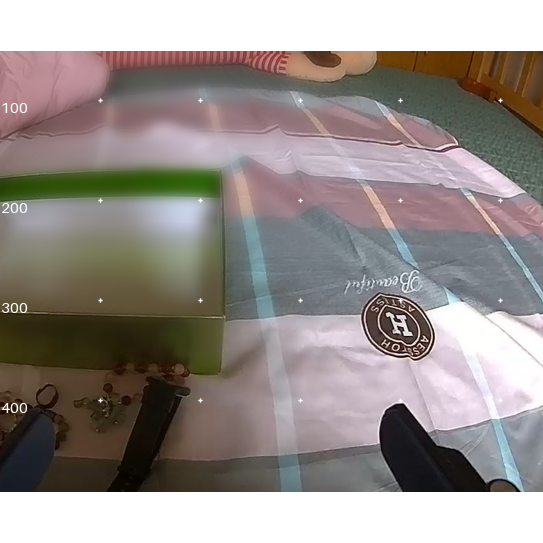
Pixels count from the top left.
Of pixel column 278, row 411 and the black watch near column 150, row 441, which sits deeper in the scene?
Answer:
Pixel column 278, row 411
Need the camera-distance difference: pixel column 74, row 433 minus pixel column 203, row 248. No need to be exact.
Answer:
-0.17 m
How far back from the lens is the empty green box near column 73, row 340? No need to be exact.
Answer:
0.26 m
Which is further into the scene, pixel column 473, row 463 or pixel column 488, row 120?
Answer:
Pixel column 488, row 120
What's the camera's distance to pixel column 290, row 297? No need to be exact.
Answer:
0.38 m
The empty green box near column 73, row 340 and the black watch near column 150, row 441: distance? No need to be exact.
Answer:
0.09 m
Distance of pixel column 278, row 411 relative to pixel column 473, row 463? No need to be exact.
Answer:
0.18 m
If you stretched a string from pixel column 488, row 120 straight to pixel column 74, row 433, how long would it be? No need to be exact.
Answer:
1.34 m
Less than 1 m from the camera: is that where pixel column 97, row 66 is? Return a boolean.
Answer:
True
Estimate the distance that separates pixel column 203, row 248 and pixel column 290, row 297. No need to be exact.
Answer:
0.11 m
